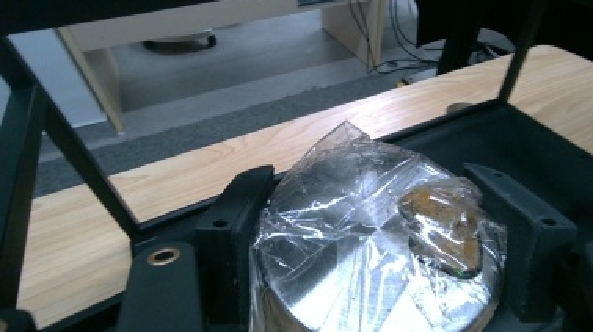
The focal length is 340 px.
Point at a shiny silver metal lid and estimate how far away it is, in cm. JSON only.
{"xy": [369, 287], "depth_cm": 6.9}
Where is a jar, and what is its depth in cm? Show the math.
Pixel: (377, 256)
Edge pixels: (258, 239), (505, 239)
Size in the image = 505 − 258 = 247 px
True size ≈ 5.7 cm
Distance from the camera = focal length × true size ÷ size in the image = 340 × 5.7 ÷ 247 = 7.8 cm
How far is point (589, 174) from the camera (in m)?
0.287
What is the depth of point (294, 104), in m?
1.606
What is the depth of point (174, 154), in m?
1.329
